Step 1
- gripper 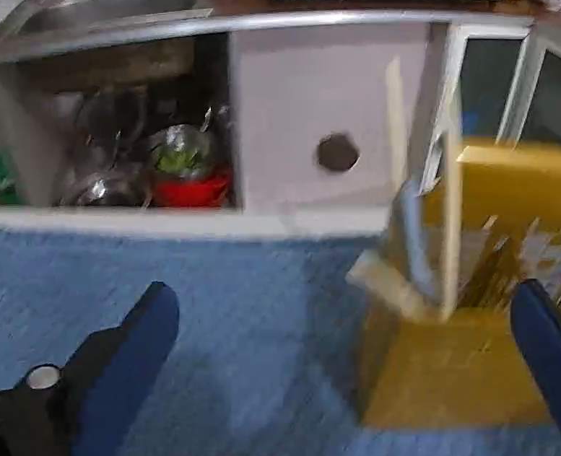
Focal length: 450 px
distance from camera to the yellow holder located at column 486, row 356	7.7 in
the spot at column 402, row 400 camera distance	9.1 in
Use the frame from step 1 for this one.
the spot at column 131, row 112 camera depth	49.7 in
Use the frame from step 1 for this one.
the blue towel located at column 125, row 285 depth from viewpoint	13.8 in
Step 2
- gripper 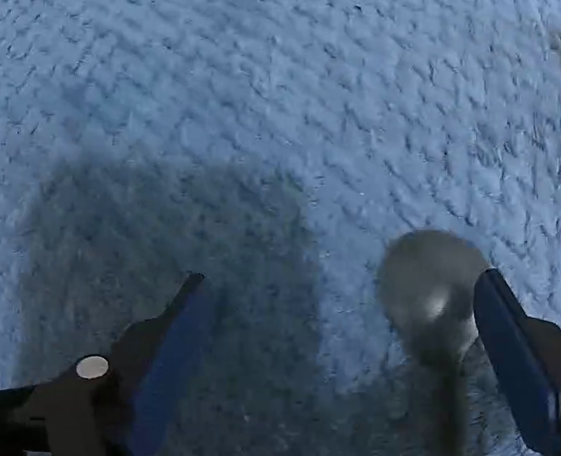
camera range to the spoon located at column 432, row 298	5.0 in
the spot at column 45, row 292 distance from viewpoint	5.2 in
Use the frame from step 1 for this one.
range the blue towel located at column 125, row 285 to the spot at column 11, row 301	4.2 in
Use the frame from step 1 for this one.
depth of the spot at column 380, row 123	50.1 in
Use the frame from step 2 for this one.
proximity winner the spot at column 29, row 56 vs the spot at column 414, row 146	the spot at column 414, row 146
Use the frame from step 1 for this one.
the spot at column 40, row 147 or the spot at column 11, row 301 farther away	the spot at column 40, row 147
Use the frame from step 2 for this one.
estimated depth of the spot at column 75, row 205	5.7 in
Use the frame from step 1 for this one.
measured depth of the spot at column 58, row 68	35.7 in
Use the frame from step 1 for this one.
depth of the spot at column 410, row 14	38.1 in
